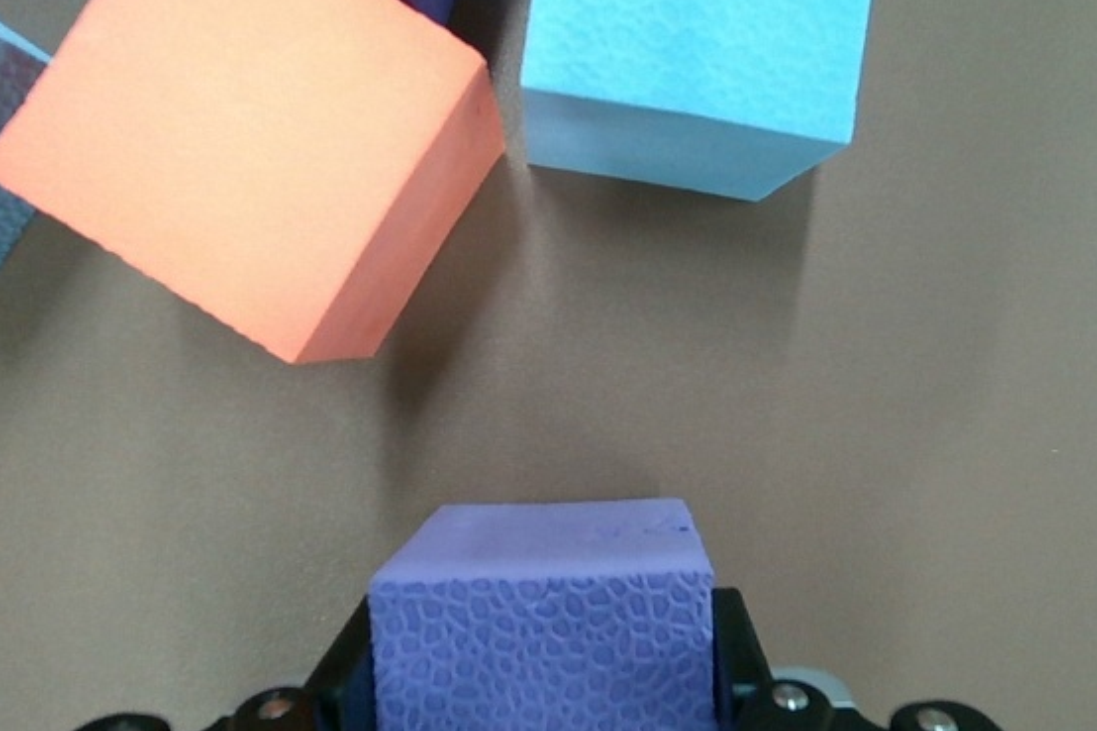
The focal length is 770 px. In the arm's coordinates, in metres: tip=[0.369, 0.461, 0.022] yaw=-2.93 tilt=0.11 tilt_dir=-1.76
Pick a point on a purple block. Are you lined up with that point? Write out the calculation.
Purple block: at (537, 549)
Where the gripper would land: (552, 621)
Gap right in the image ~ -0.002 m
Gap up in the image ~ 0.022 m
Image right, in the arm's axes = (cos(yaw), sin(yaw)) = (cos(-2.93), sin(-2.93)) = (-0.978, -0.210)
Image up, in the arm's axes = (-sin(yaw), cos(yaw)) = (0.210, -0.978)
Move = gap right * image right + gap up * image up = -0.002 * (-0.978, -0.210) + 0.022 * (0.210, -0.978) = (0.007, -0.021) m
Target = tip + move = (0.369, 0.461) + (0.007, -0.021) = (0.376, 0.440) m
Distance to move = sqrt(0.007**2 + (-0.021)**2) = 0.022 m
Lined up (within 0.02 m)? 0.022 >= 0.02, so no
